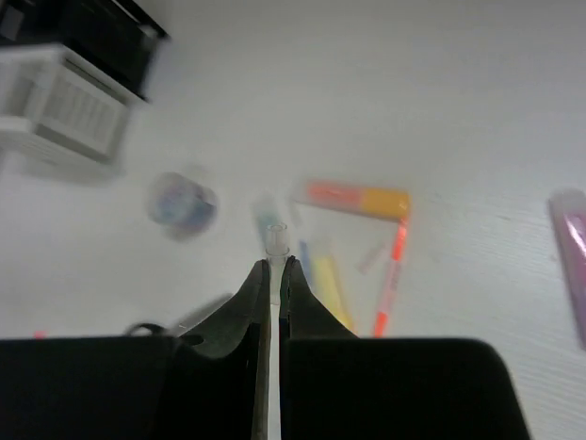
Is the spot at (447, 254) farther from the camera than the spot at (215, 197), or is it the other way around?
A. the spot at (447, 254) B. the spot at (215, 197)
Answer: B
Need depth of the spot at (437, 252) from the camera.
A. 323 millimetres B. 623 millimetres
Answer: A
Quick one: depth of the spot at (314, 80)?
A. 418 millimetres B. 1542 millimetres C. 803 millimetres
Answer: A
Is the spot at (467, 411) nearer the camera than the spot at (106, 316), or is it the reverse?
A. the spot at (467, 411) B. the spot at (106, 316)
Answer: A
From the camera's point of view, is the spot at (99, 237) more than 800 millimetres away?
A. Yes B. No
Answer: B
